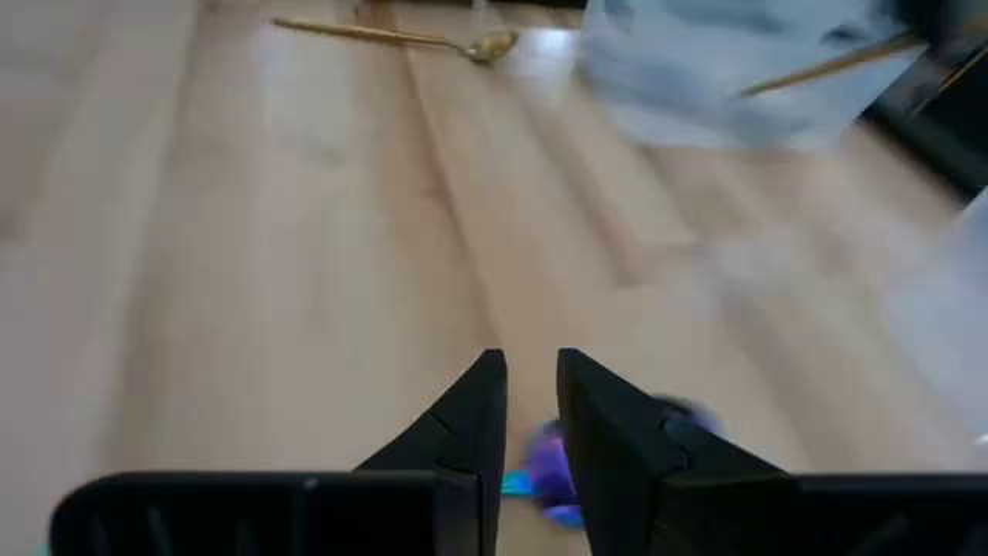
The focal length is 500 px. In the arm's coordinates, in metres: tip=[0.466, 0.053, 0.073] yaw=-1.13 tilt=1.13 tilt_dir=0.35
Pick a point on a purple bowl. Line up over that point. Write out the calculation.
Purple bowl: at (551, 461)
Spot straight below the gripper: (477, 500)
Gap right in the image ≈ 0.023 m
Gap up in the image ≈ 0.011 m
Image right, in the arm's axes = (cos(yaw), sin(yaw)) = (cos(-1.13), sin(-1.13)) = (0.427, -0.904)
Image up, in the arm's axes = (-sin(yaw), cos(yaw)) = (0.904, 0.427)
Move = gap right * image right + gap up * image up = 0.023 * (0.427, -0.904) + 0.011 * (0.904, 0.427) = (0.020, -0.016) m
Target = tip + move = (0.466, 0.053) + (0.020, -0.016) = (0.486, 0.037) m
Distance to move = sqrt(0.020^2 + (-0.016)^2) = 0.026 m
Already lined up (within 0.02 m)? 0.026 >= 0.02, so no
